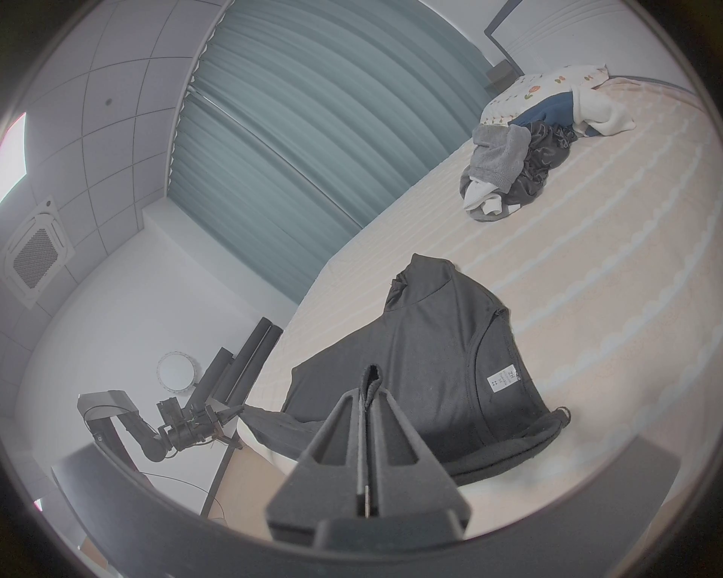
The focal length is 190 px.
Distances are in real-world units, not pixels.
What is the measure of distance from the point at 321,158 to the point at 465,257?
163.9 cm

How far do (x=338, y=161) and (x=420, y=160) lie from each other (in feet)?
2.219

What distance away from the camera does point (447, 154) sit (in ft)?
4.049

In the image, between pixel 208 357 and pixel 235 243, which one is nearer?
pixel 208 357

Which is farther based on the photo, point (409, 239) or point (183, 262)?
point (183, 262)

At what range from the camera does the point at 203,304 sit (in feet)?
6.725

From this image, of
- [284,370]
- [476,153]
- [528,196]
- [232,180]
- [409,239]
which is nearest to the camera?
[528,196]

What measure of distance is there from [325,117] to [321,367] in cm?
174.3

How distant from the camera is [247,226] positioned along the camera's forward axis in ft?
6.754

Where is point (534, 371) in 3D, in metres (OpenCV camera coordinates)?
(0.173, 0.082, 0.146)

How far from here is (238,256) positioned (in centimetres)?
244.3

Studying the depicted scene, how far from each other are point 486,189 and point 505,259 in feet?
0.481

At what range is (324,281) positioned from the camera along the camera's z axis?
1296 millimetres

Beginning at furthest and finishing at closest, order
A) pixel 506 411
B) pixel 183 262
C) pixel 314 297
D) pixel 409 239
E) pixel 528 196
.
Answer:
pixel 183 262 → pixel 314 297 → pixel 409 239 → pixel 528 196 → pixel 506 411

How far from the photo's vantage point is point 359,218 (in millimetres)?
1766

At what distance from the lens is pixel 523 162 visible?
0.260 meters

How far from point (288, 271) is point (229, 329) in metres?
1.061

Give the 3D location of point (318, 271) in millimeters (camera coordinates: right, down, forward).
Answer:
(-511, -219, 2320)

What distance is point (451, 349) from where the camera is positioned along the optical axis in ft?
0.798

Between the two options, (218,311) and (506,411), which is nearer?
(506,411)

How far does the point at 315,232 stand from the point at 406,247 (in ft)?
5.198

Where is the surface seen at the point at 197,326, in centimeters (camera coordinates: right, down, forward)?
(-200.9, 45.5, 194.0)

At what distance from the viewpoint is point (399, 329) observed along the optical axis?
1.175ft
